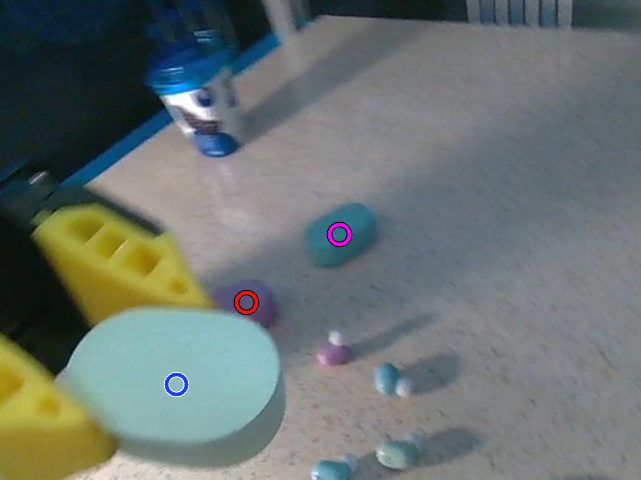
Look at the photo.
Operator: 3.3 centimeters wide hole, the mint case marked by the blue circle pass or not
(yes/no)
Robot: No
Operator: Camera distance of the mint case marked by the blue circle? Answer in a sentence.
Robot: The camera is separated from the mint case marked by the blue circle by 15.0 centimeters.
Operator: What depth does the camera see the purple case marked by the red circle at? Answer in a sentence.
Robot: From where the picture was taken, the purple case marked by the red circle is about 43.9 centimeters away.
